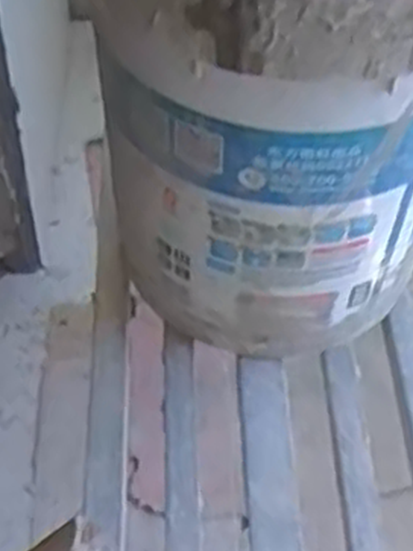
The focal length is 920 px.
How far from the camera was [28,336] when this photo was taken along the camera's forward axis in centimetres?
154.7

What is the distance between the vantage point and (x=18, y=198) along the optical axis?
1.543m

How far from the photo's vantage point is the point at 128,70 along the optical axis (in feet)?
1.889

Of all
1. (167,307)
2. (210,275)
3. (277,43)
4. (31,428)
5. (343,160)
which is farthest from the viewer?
(31,428)

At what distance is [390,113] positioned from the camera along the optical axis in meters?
0.556

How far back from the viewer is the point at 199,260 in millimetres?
684

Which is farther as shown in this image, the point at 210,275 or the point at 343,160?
the point at 210,275

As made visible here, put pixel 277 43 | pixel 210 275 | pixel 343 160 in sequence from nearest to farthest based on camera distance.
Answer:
1. pixel 277 43
2. pixel 343 160
3. pixel 210 275

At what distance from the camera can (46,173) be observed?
172.9cm

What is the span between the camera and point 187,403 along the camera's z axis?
745 mm

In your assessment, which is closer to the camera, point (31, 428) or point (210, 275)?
point (210, 275)

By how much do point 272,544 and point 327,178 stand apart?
27.1 cm

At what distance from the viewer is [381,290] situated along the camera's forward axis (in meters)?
0.731

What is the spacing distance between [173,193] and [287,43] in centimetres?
18.5

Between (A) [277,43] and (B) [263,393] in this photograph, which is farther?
(B) [263,393]

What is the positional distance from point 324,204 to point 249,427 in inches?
8.29

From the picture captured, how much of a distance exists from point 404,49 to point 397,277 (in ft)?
0.880

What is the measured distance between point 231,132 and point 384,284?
0.223 meters

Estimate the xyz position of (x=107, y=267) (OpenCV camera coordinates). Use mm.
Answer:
(-87, -7, 807)

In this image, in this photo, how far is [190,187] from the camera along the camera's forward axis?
0.630 meters

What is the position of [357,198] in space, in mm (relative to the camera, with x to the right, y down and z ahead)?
(101, -52, 613)

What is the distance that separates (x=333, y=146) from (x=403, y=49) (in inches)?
3.46

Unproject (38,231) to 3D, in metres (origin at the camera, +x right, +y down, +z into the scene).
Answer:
(-0.304, -0.080, 1.672)
